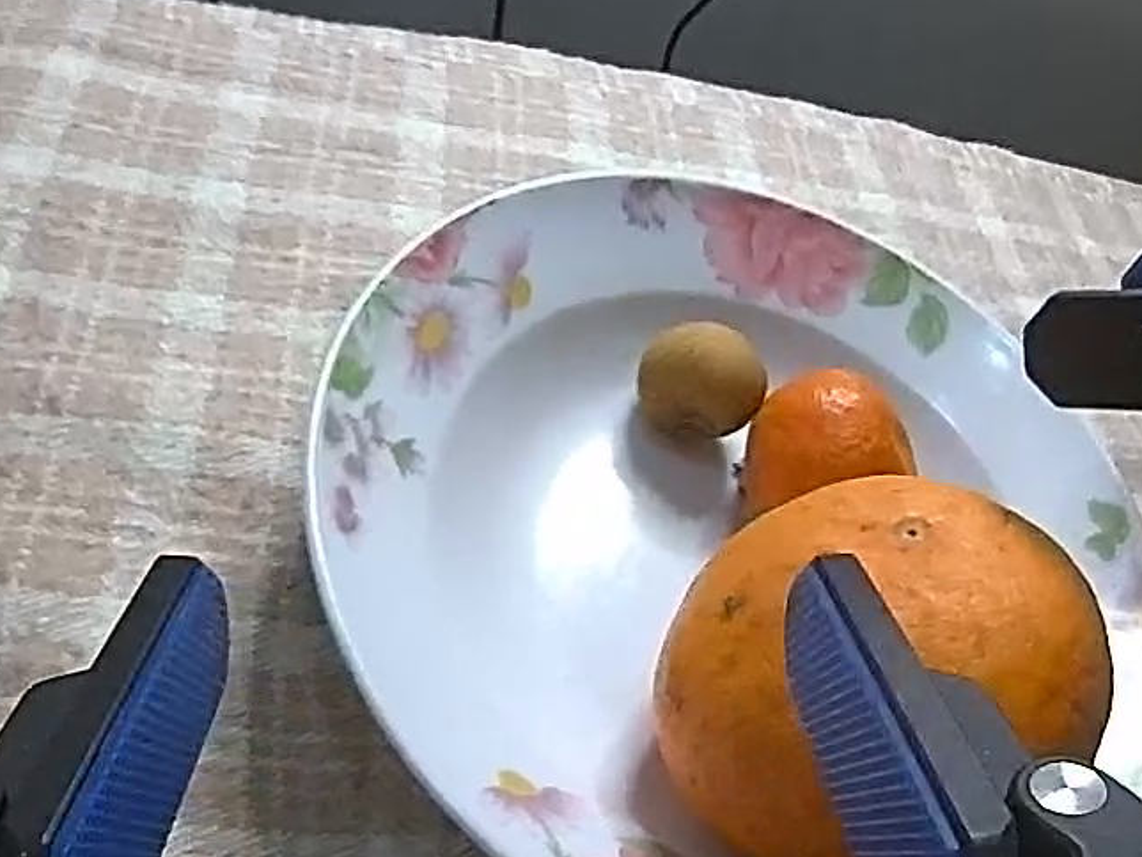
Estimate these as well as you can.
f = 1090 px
Q1. In image coordinates, must the checked cloth @ (x=34, y=215) move up or down to reach the brown kiwi-like fruit @ (x=701, y=378)?
A1. down

Q2. The direction from the brown kiwi-like fruit @ (x=701, y=378) to the white flowered plate @ (x=495, y=229) in the image: down or up?
A2. up

Q3. When the checked cloth @ (x=34, y=215) is moved to the brown kiwi-like fruit @ (x=701, y=378), does it go right or left in the photo?
A3. right

Q4. The white flowered plate @ (x=495, y=229) stays put; if you carried the checked cloth @ (x=34, y=215) there, would you move it right or left across the image?
A4. right

Q5. Does the brown kiwi-like fruit @ (x=701, y=378) span less than 42 millimetres in width?
A5. yes

